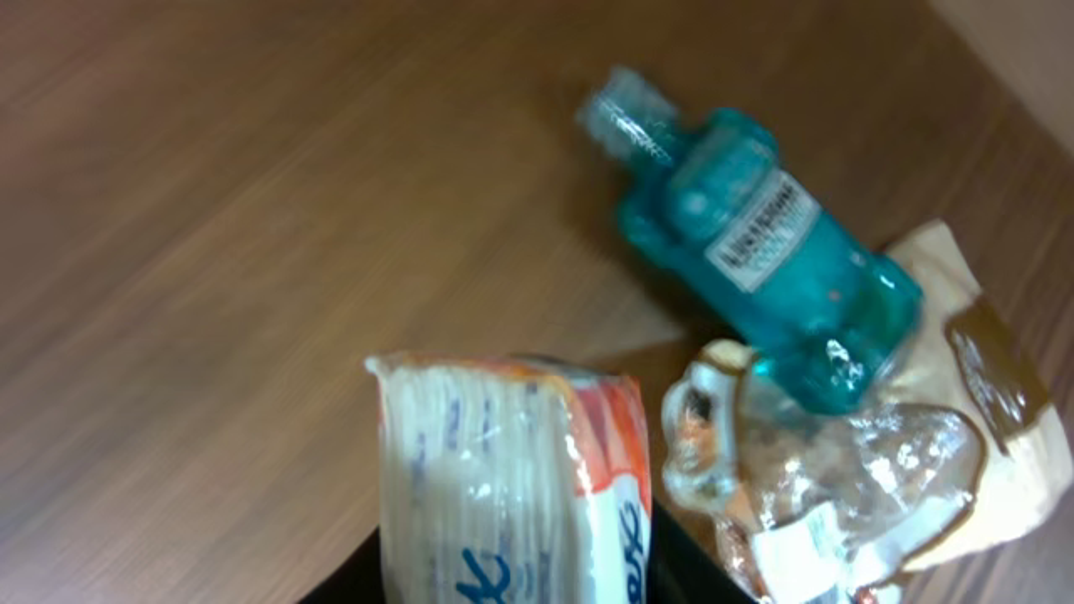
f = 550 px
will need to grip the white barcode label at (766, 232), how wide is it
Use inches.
A gripper closing on the white barcode label at (766, 232) needs an opening of about 1.0 inches.
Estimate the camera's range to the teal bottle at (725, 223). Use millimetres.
Along the camera's viewing axis, the teal bottle at (725, 223) is 213 millimetres out.
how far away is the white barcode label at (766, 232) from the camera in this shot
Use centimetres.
The white barcode label at (766, 232) is at a depth of 21.6 centimetres.
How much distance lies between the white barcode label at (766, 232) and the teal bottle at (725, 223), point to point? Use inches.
The segment joining the white barcode label at (766, 232) and the teal bottle at (725, 223) has a length of 0.7 inches.
